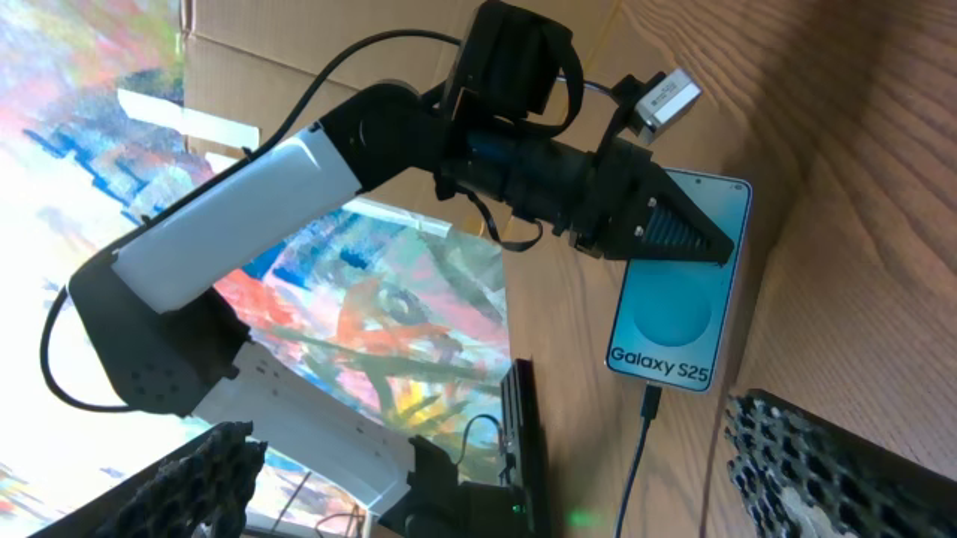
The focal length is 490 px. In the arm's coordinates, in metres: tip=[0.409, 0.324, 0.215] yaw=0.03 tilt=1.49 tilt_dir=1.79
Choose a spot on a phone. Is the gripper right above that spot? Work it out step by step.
Phone: pixel (676, 292)
Spot straight below the gripper: right of the image
Offset right in the image ≈ -0.057 m
Offset up in the image ≈ 0.194 m
Image right, in the arm's axes = (cos(yaw), sin(yaw)) = (cos(0.03), sin(0.03)) = (1.000, 0.030)
Image up, in the arm's axes = (-sin(yaw), cos(yaw)) = (-0.030, 1.000)
Move = offset right × image right + offset up × image up = -0.057 × (1.000, 0.030) + 0.194 × (-0.030, 1.000) = (-0.063, 0.192) m
Target = tip + move = (0.409, 0.324) + (-0.063, 0.192) = (0.346, 0.516) m
Distance to move = √((-0.063)² + 0.192²) = 0.202 m
Lined up (within 0.02 m)? 0.202 ≥ 0.02, so no
